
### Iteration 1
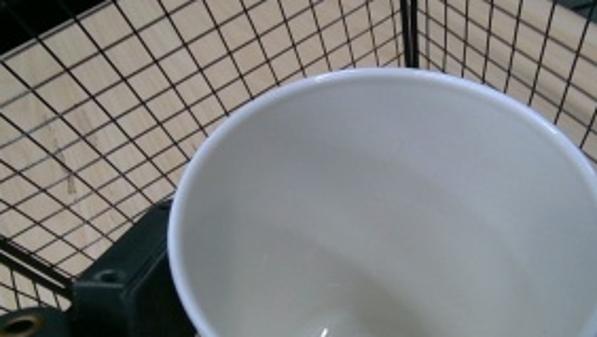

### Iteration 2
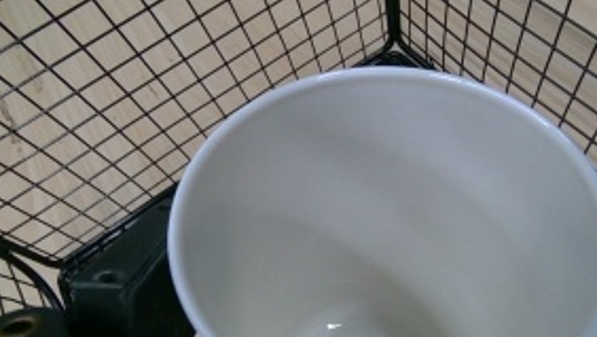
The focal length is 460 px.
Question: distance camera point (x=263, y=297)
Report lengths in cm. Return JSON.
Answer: {"result_cm": 9.8}

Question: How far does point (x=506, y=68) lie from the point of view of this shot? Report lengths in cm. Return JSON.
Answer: {"result_cm": 22.0}

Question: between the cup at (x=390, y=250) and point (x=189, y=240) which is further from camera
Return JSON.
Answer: {"result": "cup at (x=390, y=250)"}

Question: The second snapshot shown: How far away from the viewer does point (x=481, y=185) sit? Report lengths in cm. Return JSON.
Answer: {"result_cm": 8.9}

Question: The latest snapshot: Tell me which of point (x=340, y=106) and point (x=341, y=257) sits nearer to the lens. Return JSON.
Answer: {"result": "point (x=340, y=106)"}

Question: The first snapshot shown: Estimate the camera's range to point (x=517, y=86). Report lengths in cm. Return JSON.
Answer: {"result_cm": 27.1}

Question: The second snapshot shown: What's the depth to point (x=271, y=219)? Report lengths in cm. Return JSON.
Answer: {"result_cm": 9.4}

